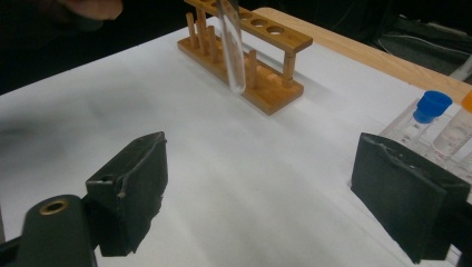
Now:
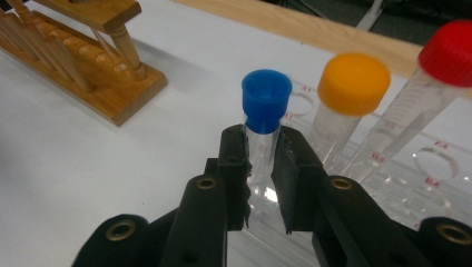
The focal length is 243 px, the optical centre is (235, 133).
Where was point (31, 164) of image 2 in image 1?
[214, 126]
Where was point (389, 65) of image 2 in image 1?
out of view
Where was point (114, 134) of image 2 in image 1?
[265, 119]
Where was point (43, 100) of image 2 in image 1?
[216, 89]
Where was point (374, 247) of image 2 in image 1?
on the gripper
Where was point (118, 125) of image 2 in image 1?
[269, 114]
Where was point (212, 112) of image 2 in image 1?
[336, 119]
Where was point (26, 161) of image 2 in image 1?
[210, 124]
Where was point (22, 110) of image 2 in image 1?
[204, 93]
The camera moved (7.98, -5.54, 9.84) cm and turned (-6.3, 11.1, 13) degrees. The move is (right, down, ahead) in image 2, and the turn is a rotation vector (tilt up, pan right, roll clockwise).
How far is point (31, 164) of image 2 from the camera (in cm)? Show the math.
In image 1: (214, 126)
Lens distortion: small
Corrected for the turn = (214, 126) rotated by (6.3, -11.1, -13) degrees = (161, 109)
Shift in x = 161 - 31 = 130 px
Pixels from centre = 161 - 235 = -74 px
Depth = (focal length * move right - pixels from centre * move ahead) / shift = (243 * 7.98 - (-74) * 9.84) / 130 = (1939.14 - (-728.16)) / 130 = 2667.3 / 130 = 20.5 cm
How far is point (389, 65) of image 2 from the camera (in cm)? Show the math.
In image 1: out of view, so can't triangulate
Depth ≈ 28.7 cm
